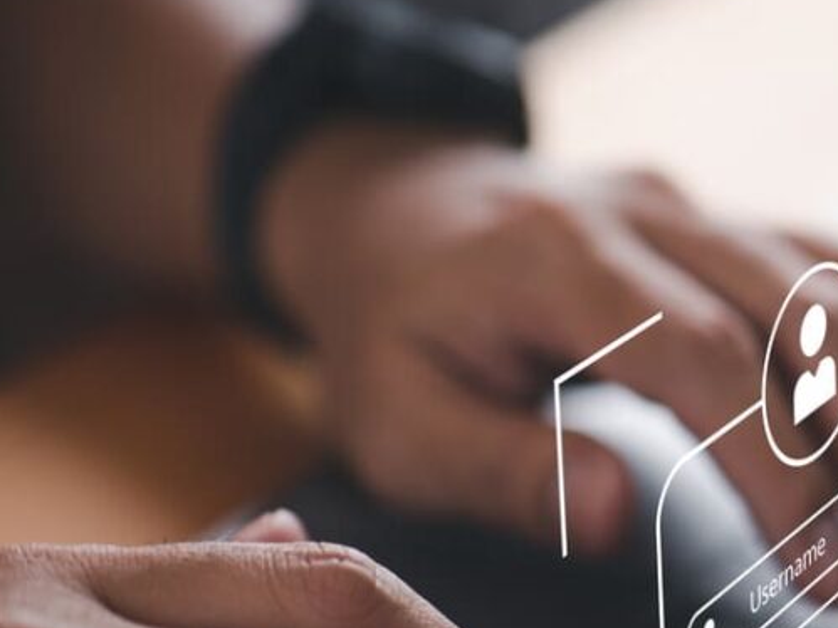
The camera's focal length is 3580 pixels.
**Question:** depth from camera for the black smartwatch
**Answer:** I'd estimate 83.0 cm.

